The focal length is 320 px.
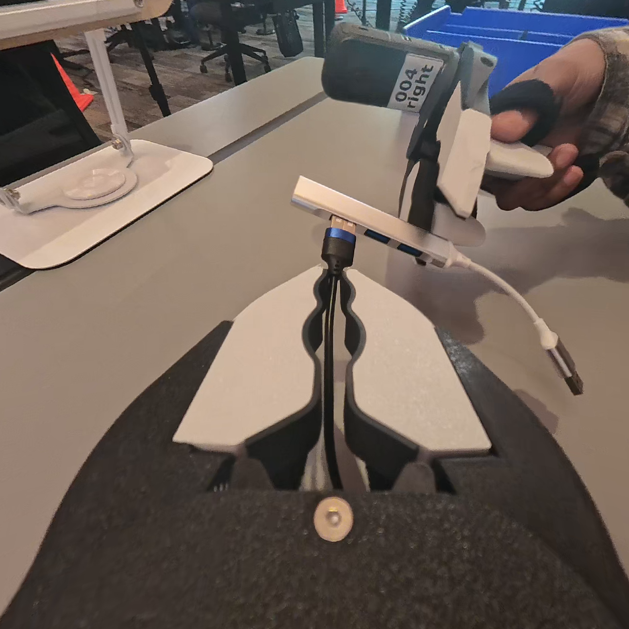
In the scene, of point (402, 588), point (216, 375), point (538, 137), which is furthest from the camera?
point (538, 137)

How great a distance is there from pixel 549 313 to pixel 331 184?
0.841 ft

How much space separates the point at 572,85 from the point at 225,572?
10.89 inches

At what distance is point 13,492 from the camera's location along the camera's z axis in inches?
7.57

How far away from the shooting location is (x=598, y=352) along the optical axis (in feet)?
0.712

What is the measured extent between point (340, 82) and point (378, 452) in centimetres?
24.8

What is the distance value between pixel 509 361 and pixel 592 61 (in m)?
0.194

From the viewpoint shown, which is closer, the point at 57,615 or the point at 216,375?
the point at 57,615

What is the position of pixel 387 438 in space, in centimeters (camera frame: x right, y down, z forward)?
(1.5, 2.5, 6.7)

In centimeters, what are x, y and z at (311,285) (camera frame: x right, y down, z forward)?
(-0.1, -1.1, 11.2)

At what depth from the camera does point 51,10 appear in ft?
0.801

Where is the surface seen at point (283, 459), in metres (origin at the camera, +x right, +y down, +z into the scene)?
(-0.006, 0.031, 0.073)

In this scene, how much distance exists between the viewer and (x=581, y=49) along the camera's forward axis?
17.8 cm

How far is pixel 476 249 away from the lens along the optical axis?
0.288 metres

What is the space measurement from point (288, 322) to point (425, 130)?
193mm

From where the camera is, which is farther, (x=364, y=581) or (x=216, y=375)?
(x=216, y=375)

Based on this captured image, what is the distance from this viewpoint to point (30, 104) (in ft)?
2.870

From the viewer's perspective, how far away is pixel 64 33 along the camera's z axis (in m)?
0.262

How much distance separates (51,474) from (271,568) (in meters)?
0.211

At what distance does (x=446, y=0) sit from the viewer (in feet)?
10.149

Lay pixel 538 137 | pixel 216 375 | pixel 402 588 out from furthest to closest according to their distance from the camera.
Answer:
pixel 538 137, pixel 216 375, pixel 402 588

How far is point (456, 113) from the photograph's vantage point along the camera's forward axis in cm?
15.7

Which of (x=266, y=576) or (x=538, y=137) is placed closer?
(x=266, y=576)
